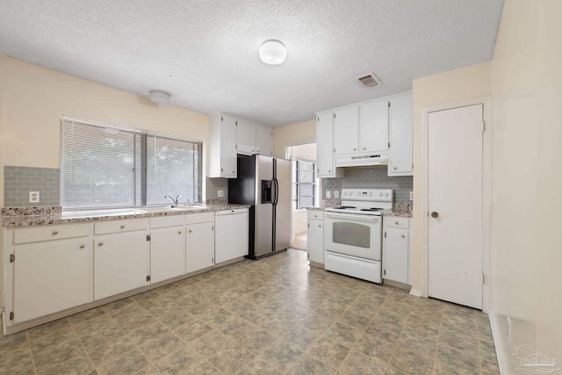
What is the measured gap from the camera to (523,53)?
1122mm

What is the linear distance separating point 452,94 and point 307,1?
187cm

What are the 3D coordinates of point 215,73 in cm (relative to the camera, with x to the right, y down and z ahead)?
(-73, -127, 259)

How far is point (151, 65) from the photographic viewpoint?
94.9 inches

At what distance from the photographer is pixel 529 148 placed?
3.29 feet

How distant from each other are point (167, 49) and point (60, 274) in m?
2.26

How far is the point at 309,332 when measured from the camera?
1940 millimetres

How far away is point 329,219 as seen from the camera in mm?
3383

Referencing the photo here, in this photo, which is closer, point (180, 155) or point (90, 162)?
point (90, 162)

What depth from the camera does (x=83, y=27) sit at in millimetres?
1842

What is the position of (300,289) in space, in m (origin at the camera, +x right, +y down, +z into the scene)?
(0.24, 1.22, 2.78)

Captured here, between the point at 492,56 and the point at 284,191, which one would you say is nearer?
the point at 492,56

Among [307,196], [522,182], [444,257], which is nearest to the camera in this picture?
[522,182]

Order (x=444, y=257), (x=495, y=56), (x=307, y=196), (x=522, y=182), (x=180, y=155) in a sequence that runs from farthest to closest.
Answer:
(x=307, y=196) → (x=180, y=155) → (x=444, y=257) → (x=495, y=56) → (x=522, y=182)

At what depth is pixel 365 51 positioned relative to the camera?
2.17 meters

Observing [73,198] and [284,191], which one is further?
[284,191]

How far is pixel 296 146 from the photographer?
4918mm

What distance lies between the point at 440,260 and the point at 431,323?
71cm

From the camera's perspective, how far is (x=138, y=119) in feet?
10.5

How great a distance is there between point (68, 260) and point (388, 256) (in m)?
3.38

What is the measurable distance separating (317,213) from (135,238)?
2440mm

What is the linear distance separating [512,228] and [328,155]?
253cm

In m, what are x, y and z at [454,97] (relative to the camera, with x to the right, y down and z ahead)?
(1.82, -0.95, 2.44)
